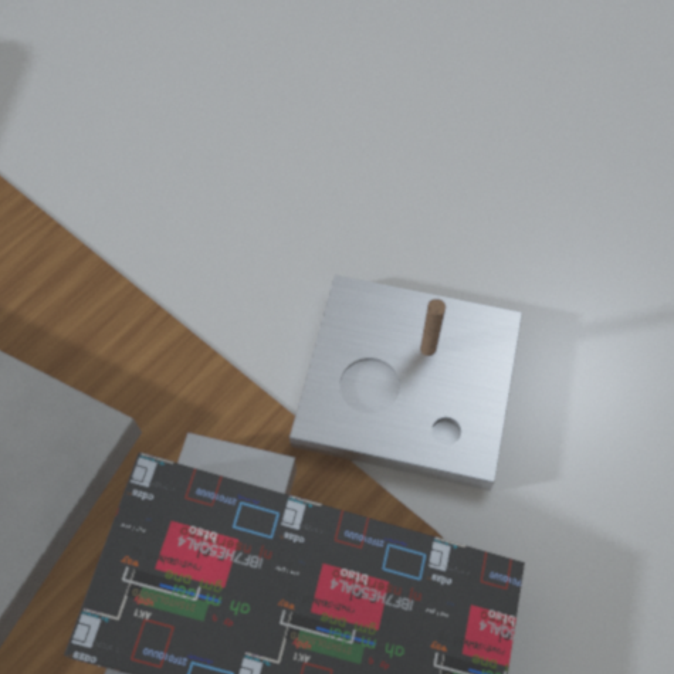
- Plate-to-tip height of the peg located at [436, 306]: 1.8 inches
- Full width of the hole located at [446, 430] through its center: 0.6 inches
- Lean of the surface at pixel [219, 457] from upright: 90 deg
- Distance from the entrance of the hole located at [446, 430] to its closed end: 0.3 inches
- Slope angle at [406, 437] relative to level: 0 deg
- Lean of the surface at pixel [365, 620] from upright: 80 deg
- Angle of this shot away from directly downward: 26 deg
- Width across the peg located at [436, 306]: 0.3 inches
